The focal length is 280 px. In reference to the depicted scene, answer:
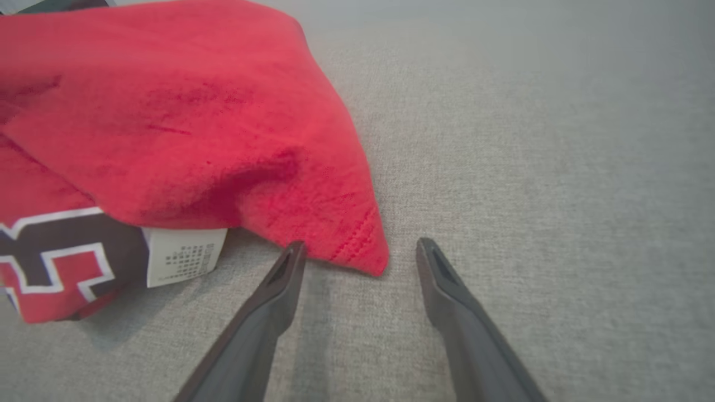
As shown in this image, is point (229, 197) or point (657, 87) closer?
point (229, 197)

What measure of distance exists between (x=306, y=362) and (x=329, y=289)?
0.089 ft

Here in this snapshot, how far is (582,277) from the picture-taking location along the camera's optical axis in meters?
0.090

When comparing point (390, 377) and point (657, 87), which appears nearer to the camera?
point (390, 377)

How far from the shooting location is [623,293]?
3.34 inches

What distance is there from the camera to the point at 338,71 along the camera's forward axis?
0.216 m

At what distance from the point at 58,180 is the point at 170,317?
70 millimetres

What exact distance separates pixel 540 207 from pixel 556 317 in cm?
4.4

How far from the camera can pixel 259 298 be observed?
0.258 ft

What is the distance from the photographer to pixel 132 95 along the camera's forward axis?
9.0cm

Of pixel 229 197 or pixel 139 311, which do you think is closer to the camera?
pixel 229 197

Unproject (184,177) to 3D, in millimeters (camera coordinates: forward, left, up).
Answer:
(94, 60, 16)

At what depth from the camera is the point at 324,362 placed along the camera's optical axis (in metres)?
0.097

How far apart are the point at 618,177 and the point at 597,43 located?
0.131m

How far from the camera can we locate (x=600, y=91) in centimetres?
14.1

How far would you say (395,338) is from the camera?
95 millimetres

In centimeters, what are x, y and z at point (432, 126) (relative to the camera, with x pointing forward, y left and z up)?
(15.3, -4.2, 5.5)

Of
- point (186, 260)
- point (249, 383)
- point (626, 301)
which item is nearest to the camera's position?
point (249, 383)

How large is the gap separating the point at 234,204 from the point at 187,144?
0.087 feet

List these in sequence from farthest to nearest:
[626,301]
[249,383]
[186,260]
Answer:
[186,260] > [626,301] > [249,383]

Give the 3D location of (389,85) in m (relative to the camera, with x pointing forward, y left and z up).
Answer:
(0.191, -0.022, 0.097)

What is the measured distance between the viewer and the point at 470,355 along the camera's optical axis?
61mm

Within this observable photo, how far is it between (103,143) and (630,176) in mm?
197
